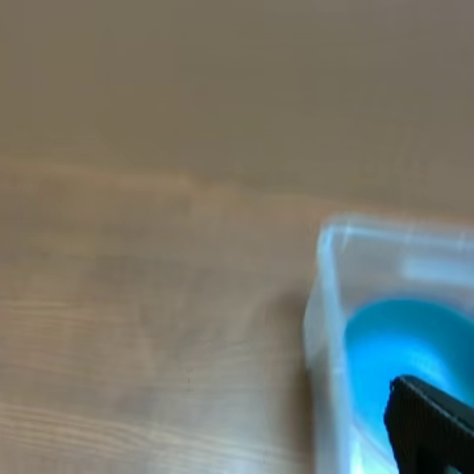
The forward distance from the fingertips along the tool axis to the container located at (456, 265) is 0.302m.
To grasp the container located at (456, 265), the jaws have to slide right.
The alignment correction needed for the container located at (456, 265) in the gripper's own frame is 0.277m right and 0.140m down.
